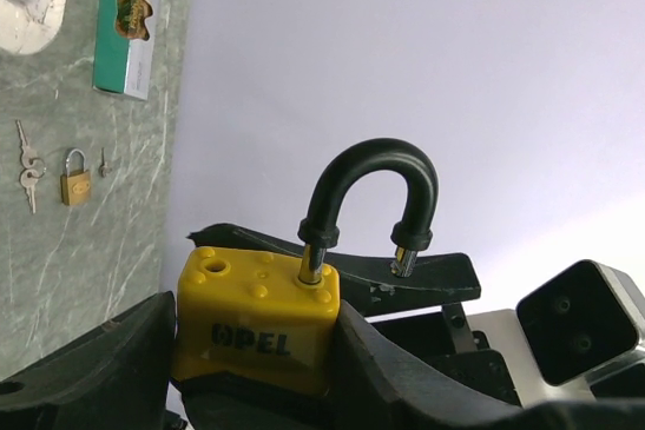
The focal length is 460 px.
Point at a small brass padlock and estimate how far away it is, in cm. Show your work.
Location: (77, 180)
Edge pixels: (76, 149), (76, 204)
Size in pixels = 204 - 149 = 55 px
Real size ≈ 5.8 cm
Distance = focal length × real size / size in pixels = 460 × 5.8 / 55 = 48.5 cm
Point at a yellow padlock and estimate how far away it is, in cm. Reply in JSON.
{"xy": [257, 324], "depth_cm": 12.0}
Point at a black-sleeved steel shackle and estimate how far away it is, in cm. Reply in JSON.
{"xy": [373, 156], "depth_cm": 10.6}
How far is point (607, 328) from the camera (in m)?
0.174
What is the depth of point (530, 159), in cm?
62.4
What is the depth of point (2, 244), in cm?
41.3
